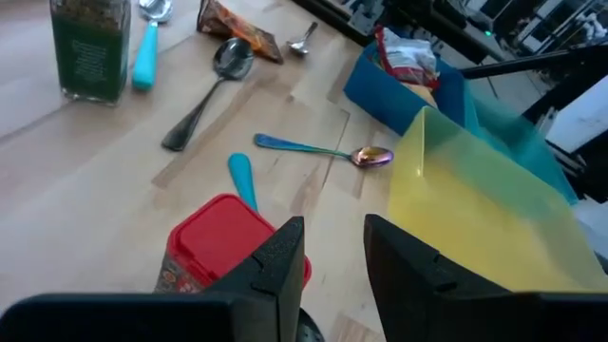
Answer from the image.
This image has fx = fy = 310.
**Could you tell me how far to the left or right the green spice jar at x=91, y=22 is from the fingers?
Options: 15.9 centimeters right | 15.9 centimeters left**
15.9 centimeters left

**In the approach direction, what's the distance between the fingertips and the green spice jar?
Options: 38.1 centimeters | 63.5 centimeters | 13.7 centimeters | 22.8 centimeters**
13.7 centimeters

**sideways and vertical correction to aim the gripper at the red-lidded container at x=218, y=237?
Options: 5.2 centimeters right and 2.4 centimeters up | 5.2 centimeters left and 2.4 centimeters down | 5.2 centimeters left and 2.4 centimeters up | 5.2 centimeters right and 2.4 centimeters down**
5.2 centimeters left and 2.4 centimeters down

**How far does the hand have to reach forward to get level with the red-lidded container?
Options: 3.2 centimeters | 6.6 centimeters**
3.2 centimeters

**What vertical offset, in the gripper frame, lies between the green spice jar and the gripper's approach axis?
Options: 8.2 centimeters up | 8.2 centimeters down**
8.2 centimeters up

